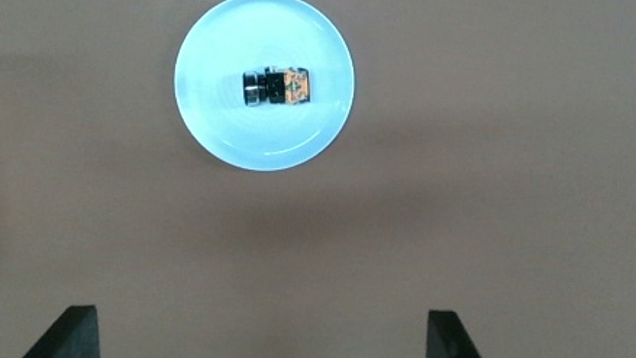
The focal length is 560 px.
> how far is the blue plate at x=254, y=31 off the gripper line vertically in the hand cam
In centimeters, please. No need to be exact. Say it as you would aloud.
up by ten centimetres
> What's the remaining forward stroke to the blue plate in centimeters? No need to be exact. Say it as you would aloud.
forty-four centimetres
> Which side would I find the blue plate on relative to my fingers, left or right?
left
